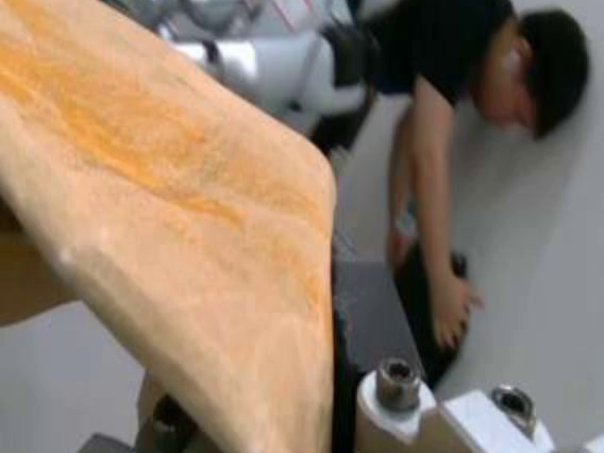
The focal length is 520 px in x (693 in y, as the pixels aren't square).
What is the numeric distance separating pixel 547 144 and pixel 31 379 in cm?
131.1

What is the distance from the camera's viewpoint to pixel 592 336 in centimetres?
121.3

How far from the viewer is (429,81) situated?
1332 mm

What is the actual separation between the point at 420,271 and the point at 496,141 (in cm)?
35.9

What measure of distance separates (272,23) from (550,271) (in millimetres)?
819

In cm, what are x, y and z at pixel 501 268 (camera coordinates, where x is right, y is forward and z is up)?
(53.1, 144.2, -8.6)

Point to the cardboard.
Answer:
(96, 148)

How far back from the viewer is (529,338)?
4.356 ft

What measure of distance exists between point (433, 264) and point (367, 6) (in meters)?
0.55

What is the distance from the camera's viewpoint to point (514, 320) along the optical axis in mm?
1370

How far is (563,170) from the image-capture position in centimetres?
138.4

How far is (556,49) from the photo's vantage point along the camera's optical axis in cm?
139.6

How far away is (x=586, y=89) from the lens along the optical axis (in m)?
1.40

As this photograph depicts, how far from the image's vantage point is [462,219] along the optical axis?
1591mm

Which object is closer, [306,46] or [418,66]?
[306,46]

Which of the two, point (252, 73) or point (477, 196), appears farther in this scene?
point (477, 196)

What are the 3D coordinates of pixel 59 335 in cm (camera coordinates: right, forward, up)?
(-34.9, 70.8, -11.7)

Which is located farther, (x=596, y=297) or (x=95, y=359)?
(x=596, y=297)
